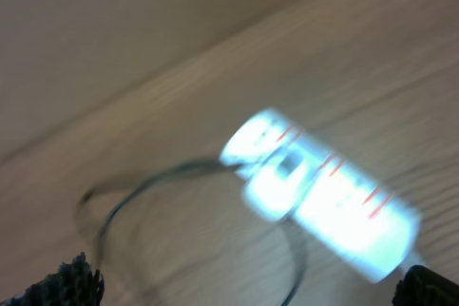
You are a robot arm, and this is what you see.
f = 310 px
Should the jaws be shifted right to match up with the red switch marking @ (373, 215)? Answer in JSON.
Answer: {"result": true}
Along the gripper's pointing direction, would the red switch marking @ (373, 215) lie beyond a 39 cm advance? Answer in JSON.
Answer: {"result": false}
